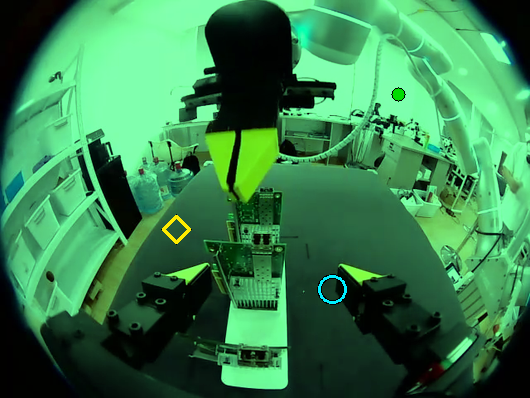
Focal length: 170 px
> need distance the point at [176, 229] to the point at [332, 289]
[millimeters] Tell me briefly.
approx 332 millimetres
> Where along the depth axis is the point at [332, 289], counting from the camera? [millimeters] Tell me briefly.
Roughly 241 millimetres.
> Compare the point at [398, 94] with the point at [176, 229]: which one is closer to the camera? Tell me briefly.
I'd say the point at [176, 229].
